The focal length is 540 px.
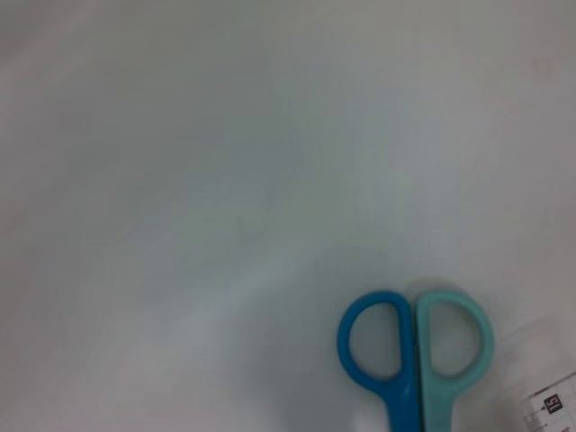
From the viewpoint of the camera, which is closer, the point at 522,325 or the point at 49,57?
the point at 522,325

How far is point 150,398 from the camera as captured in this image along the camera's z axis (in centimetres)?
19.6

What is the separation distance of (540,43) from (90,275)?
7.36 inches

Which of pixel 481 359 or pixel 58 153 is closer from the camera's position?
pixel 481 359

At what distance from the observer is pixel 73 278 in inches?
8.01

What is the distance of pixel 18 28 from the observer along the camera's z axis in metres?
0.217

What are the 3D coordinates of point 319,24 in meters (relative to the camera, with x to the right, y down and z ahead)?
(0.010, -0.074, 0.209)

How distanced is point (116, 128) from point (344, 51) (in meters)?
0.091

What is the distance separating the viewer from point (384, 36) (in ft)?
0.679

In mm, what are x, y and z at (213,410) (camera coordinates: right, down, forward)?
(-28, 68, 194)

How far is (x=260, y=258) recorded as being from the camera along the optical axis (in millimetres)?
200

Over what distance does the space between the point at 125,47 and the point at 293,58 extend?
0.066 metres

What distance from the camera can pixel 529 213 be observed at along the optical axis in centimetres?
19.5

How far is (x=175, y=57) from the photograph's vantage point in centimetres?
21.1

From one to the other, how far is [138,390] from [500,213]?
14.4 cm

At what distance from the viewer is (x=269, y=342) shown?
0.196 m

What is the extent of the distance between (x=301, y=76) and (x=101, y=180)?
86mm

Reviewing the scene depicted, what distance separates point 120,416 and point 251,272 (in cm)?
6.9

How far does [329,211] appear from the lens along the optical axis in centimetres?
20.0

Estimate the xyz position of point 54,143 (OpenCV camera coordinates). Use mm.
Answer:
(-92, -28, 210)
